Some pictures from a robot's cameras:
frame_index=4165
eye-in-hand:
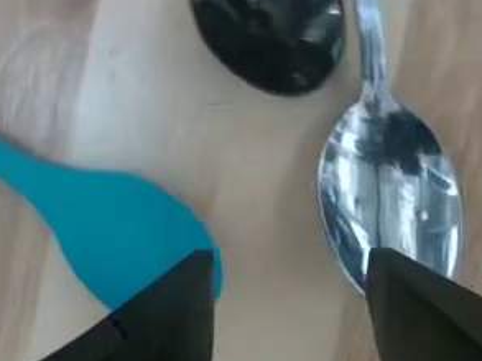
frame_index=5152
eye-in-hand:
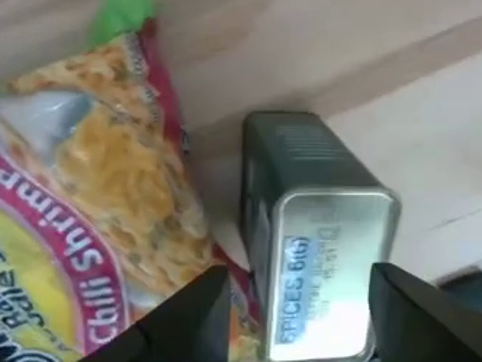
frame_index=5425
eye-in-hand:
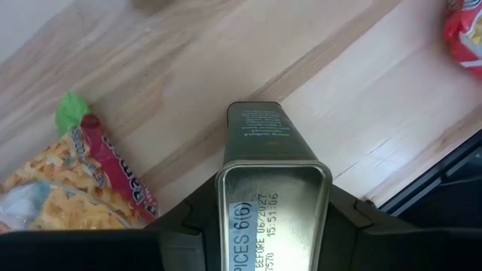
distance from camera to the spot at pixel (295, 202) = 71 mm
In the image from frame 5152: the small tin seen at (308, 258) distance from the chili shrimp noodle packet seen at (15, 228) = 92 mm
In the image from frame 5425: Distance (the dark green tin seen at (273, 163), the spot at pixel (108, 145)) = 91 mm
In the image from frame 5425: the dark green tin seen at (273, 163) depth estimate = 68 mm
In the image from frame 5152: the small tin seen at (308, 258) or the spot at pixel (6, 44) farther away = The spot at pixel (6, 44)
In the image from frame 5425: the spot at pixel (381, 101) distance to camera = 171 mm
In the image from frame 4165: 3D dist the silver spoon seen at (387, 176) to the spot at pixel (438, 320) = 66 mm
